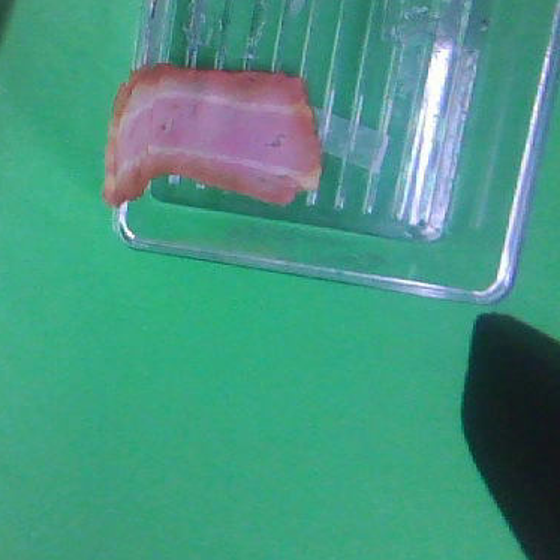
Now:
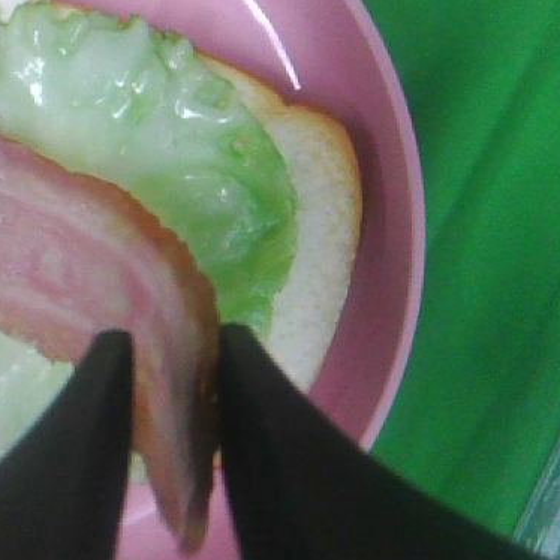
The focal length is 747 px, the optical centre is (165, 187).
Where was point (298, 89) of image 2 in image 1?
out of view
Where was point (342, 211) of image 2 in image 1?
out of view
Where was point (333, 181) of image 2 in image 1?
out of view
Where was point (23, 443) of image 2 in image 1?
on the gripper
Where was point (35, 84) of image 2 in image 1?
out of view
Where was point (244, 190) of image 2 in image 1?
out of view
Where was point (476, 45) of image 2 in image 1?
out of view
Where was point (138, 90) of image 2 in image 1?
out of view
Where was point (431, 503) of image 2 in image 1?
on the gripper
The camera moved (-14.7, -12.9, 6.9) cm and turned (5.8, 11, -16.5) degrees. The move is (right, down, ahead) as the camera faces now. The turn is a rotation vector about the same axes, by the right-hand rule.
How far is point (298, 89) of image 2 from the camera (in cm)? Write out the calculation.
Same point in image 1: out of view, so can't triangulate
Estimated depth ≈ 18.8 cm
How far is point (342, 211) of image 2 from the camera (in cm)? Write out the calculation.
Same point in image 1: out of view, so can't triangulate
Estimated depth ≈ 18.2 cm
